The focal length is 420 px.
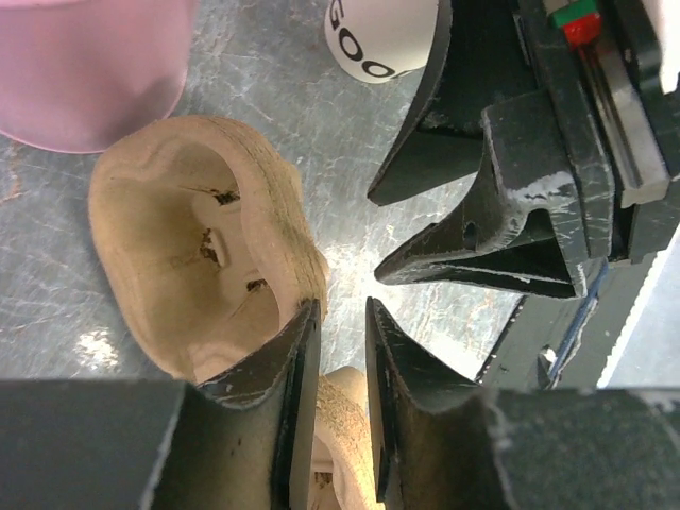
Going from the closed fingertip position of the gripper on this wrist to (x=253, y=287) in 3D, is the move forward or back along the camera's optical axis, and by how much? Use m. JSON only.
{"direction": "forward", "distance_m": 0.056}

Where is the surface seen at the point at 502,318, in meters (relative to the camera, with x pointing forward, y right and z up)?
(0.315, 0.118, -0.047)

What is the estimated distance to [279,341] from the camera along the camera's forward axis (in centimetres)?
10.5

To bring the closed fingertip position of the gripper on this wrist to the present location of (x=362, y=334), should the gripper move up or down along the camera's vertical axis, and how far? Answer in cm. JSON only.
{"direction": "down", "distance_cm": 3.1}

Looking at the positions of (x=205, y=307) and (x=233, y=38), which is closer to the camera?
(x=205, y=307)

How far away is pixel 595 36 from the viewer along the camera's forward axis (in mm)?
74

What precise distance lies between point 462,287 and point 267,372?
235 mm

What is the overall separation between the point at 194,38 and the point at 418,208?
166mm

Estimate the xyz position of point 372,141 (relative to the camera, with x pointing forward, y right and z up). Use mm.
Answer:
(266, 17, 73)

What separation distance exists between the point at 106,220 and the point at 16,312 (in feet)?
0.213

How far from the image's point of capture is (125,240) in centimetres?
18.4

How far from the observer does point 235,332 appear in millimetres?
194

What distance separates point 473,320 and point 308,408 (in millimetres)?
209

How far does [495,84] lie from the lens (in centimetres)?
13.3

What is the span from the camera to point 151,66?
0.489 feet

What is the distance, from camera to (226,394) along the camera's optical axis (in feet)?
0.234

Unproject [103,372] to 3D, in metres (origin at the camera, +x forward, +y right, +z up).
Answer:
(0.205, -0.121, -0.057)

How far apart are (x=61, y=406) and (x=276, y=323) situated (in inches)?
5.97

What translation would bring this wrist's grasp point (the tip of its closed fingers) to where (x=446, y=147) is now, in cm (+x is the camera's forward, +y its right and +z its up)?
(1.2, 4.1, 6.1)

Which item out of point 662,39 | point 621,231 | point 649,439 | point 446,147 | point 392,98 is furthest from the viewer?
point 392,98

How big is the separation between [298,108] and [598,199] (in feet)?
0.666

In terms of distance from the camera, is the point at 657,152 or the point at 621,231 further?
the point at 621,231

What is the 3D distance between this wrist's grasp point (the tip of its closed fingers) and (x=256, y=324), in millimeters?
59

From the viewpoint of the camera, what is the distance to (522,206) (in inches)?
2.91

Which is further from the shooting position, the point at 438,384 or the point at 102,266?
the point at 102,266

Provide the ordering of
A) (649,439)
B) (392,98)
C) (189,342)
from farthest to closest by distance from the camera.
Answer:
(392,98)
(189,342)
(649,439)

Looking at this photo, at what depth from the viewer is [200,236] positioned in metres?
0.205
